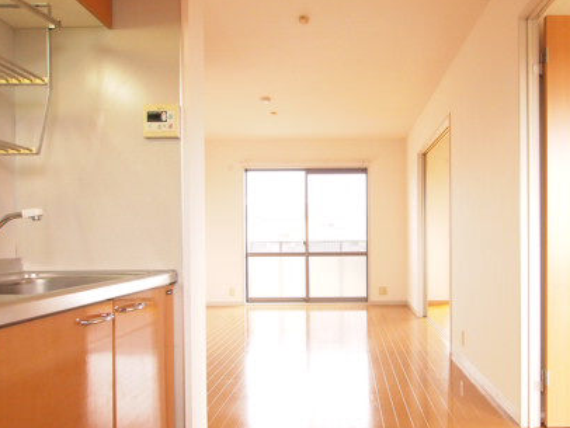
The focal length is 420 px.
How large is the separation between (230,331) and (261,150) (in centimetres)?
317

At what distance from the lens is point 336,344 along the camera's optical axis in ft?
13.7

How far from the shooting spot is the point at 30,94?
1.92 metres

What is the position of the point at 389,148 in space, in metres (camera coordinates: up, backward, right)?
(1.06, -6.80, 1.73)

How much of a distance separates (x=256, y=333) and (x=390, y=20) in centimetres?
350

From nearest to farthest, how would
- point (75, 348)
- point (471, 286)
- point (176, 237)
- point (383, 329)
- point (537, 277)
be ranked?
point (75, 348) < point (176, 237) < point (537, 277) < point (471, 286) < point (383, 329)

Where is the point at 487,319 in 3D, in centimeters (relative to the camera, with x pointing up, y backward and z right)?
(-72, -267, 139)

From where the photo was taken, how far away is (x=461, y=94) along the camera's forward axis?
3484 mm

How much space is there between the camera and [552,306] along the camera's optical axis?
2.10m

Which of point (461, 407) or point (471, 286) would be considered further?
point (471, 286)

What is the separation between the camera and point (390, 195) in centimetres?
672

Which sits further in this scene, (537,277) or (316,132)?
(316,132)

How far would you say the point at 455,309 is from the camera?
11.6ft

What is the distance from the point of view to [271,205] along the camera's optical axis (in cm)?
711

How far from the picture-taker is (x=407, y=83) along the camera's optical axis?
4361 millimetres

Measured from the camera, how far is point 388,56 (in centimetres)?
375

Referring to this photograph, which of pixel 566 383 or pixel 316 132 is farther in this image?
pixel 316 132

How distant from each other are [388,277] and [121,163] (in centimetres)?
549

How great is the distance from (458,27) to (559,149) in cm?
147

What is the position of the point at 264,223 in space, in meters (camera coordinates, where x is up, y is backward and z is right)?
(-0.19, -7.10, -0.29)

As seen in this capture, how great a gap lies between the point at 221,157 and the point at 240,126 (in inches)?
37.6

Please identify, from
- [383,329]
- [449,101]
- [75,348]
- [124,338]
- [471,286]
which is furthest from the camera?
[383,329]

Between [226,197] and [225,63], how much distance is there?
3.20 metres
